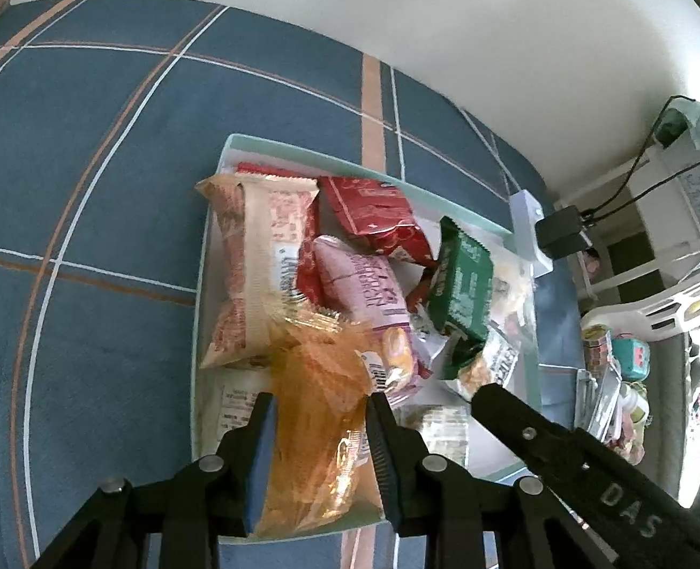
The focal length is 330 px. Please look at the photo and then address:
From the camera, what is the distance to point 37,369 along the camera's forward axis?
4.29 inches

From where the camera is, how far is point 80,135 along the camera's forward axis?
0.171 metres

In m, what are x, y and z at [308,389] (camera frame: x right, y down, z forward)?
(-0.015, 0.038, 0.115)

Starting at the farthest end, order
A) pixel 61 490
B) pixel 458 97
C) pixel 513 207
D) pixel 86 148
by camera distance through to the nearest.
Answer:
pixel 458 97 > pixel 513 207 > pixel 86 148 > pixel 61 490

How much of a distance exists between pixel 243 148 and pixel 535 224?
1.159 ft

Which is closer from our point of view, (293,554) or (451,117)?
(293,554)

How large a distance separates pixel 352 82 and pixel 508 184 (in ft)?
0.890

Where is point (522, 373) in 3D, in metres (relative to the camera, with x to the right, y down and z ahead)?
(0.181, 0.087, 0.302)

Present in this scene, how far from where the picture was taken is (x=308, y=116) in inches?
11.19

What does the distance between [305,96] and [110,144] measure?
7.59 inches

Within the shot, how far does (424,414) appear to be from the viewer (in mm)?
210

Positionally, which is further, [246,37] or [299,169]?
[246,37]

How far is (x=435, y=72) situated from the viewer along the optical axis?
44.1cm

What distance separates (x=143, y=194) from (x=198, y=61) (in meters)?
0.178

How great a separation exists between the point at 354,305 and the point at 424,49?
0.449 meters

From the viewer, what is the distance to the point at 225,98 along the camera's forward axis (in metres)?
0.248

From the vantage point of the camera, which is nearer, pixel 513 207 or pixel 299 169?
pixel 299 169

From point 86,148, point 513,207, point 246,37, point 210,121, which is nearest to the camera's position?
point 86,148

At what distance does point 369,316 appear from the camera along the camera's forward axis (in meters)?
0.195

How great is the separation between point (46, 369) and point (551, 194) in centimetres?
79.6

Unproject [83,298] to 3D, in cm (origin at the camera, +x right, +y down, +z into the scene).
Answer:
(-14.5, 0.4, 13.9)

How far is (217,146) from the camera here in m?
0.225

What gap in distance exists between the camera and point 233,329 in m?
0.143
